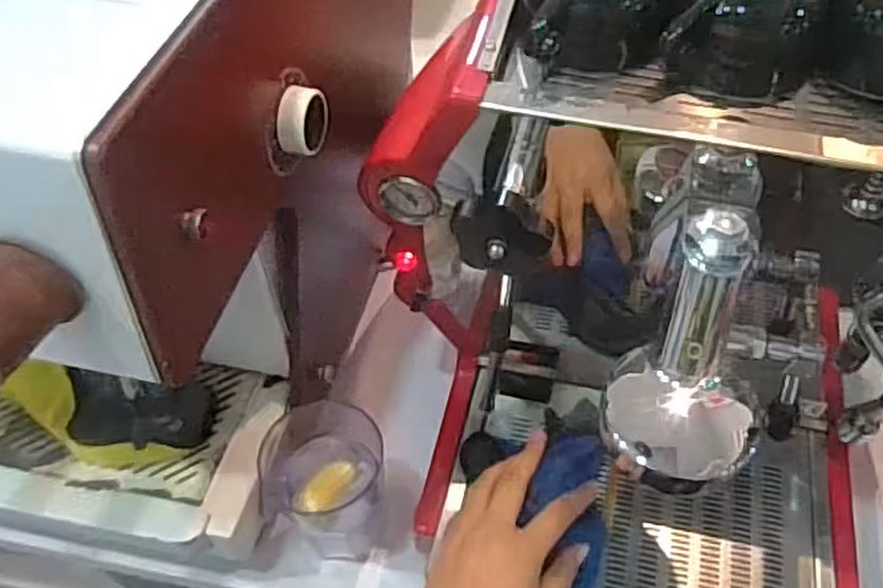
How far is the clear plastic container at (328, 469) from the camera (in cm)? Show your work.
Endpoints: (321, 399), (322, 557)
Real size ~ 12.9 cm
Size in the image = sqrt((322 - 321)**2 + (557 - 399)**2) = 158 px
Focal length ~ 740 px
Depth = focal length * real size / size in the image = 740 * 12.9 / 158 = 60.4 cm
